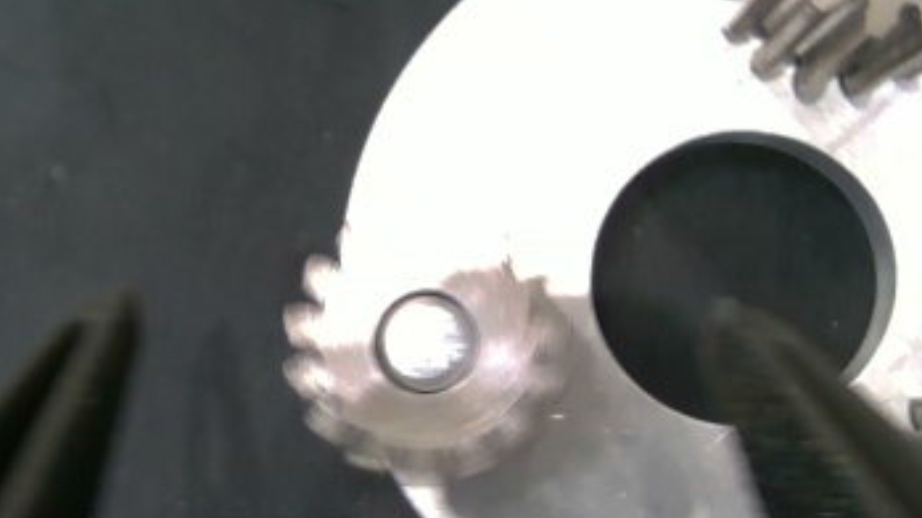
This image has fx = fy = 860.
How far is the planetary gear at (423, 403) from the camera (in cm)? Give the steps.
Physical size ≈ 3.2 cm
Opposite edges: (420, 479), (428, 278)
Apparent size = √((428 − 420)² + (479 − 278)²) = 201 px
Depth = focal length × physical size ÷ apparent size = 860 × 3.2 ÷ 201 = 13.7 cm
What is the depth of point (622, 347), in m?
0.16
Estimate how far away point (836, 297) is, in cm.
15.3
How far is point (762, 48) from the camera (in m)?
0.14
